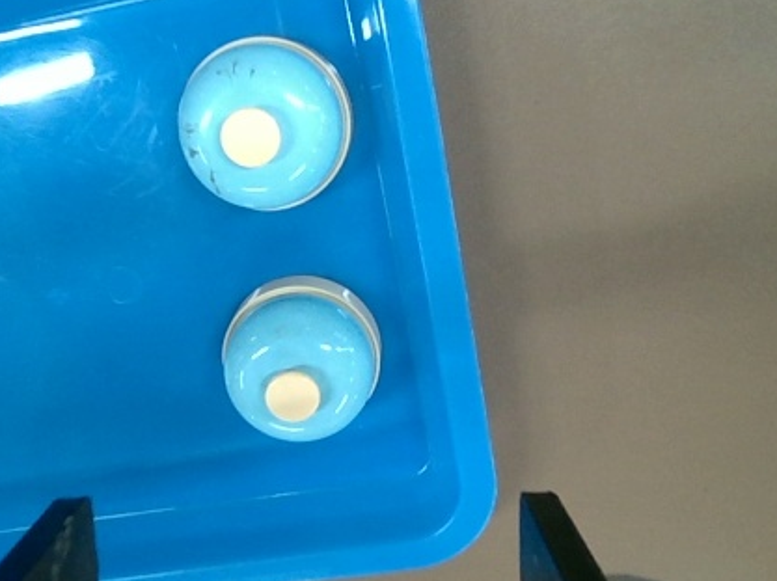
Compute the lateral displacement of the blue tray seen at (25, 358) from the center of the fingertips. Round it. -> Left: 13 cm.
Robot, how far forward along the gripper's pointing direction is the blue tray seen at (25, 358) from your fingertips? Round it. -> 15 cm.
